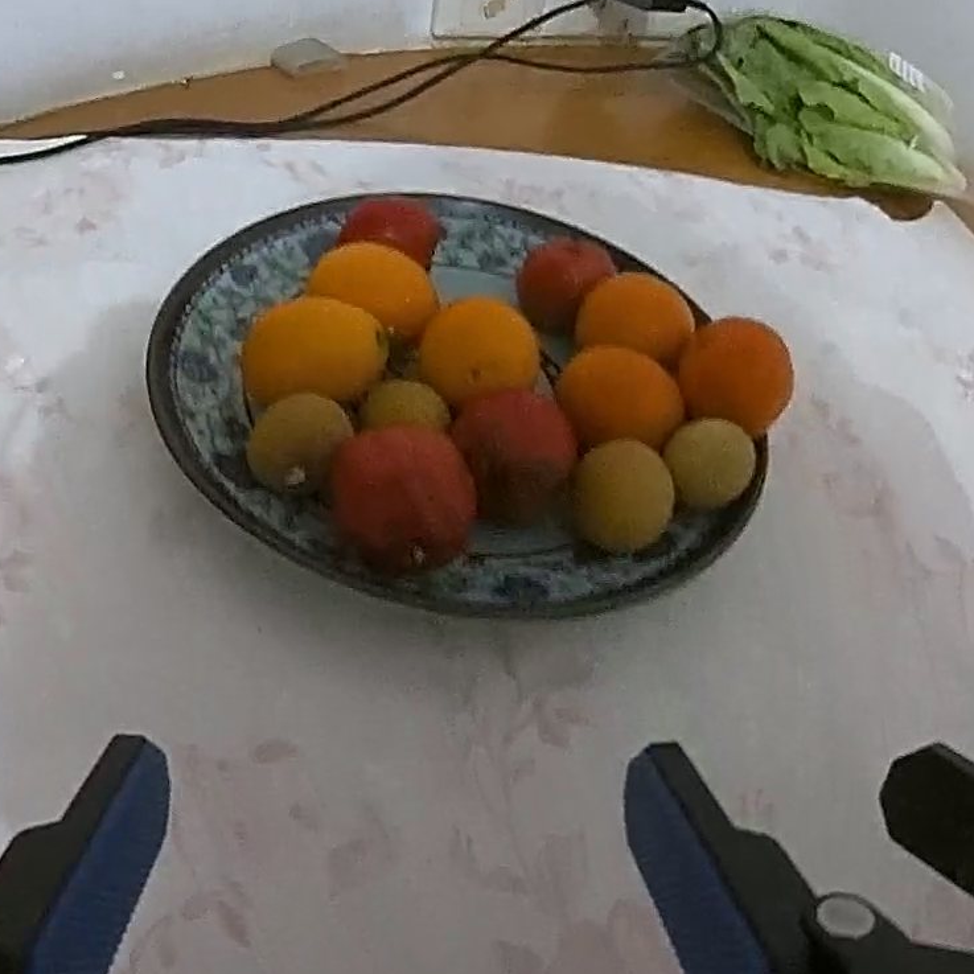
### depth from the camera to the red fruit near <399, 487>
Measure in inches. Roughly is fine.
7 inches

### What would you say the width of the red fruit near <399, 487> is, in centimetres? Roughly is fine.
3 centimetres

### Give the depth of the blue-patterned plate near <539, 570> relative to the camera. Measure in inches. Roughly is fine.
7 inches

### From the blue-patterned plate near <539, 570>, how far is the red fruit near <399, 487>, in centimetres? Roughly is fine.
4 centimetres

